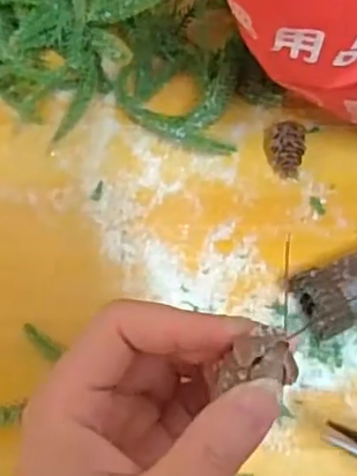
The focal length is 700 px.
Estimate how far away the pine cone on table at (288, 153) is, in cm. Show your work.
Opposite edges: (290, 120), (285, 178)
True size ≈ 3.6 cm
Size in the image = sqrt((290 - 285)^2 + (178 - 120)^2) = 58 px
Depth = focal length * true size / size in the image = 700 * 3.6 / 58 = 43.4 cm
